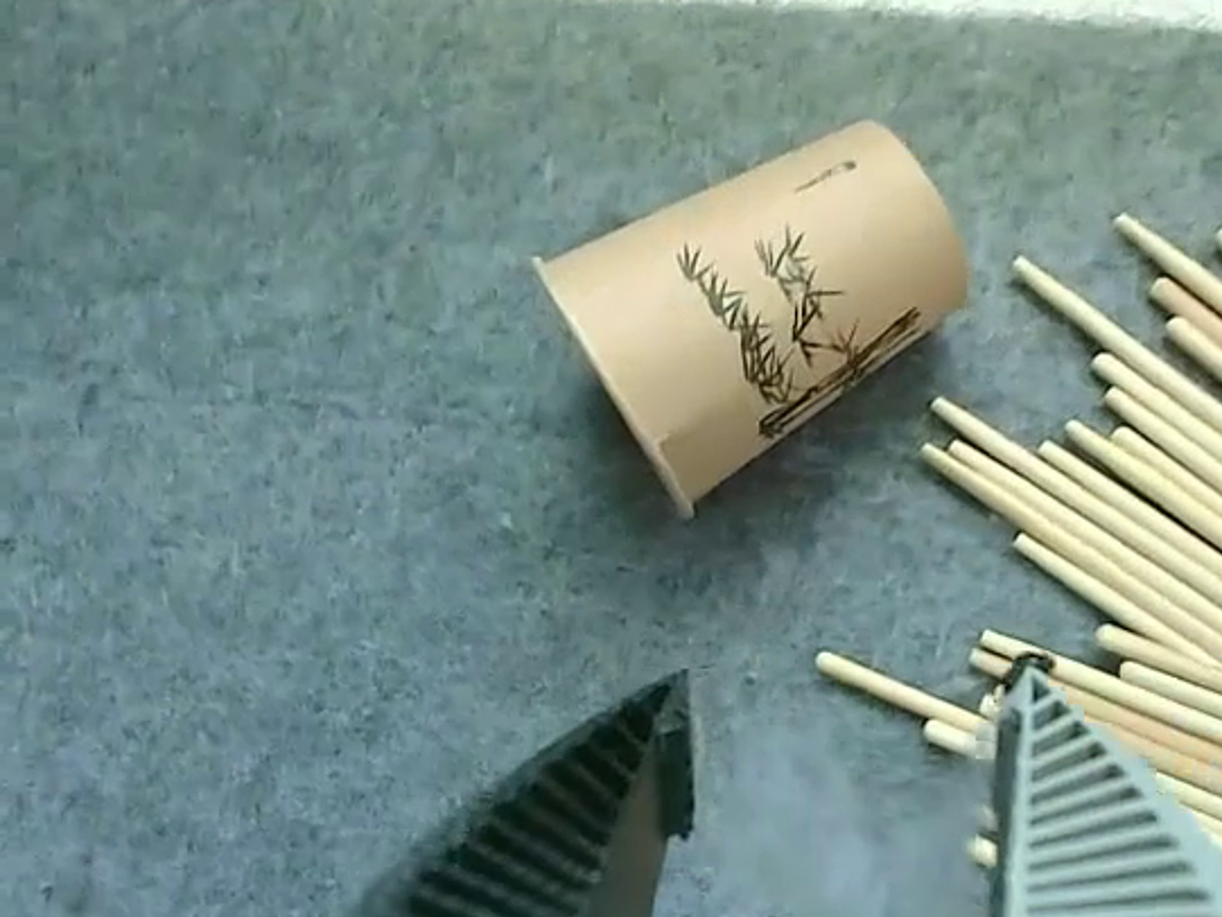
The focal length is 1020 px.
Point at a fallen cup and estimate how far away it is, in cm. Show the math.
Position in the image: (757, 306)
Endpoints: (608, 390), (938, 193)
Size in pixels = √((938 - 608)² + (390 - 193)²) = 384 px
Real size ≈ 9.1 cm
Depth = focal length × real size / size in pixels = 1020 × 9.1 / 384 = 24.2 cm
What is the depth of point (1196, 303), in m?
0.258
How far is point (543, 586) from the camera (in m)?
0.287
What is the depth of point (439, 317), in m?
0.309
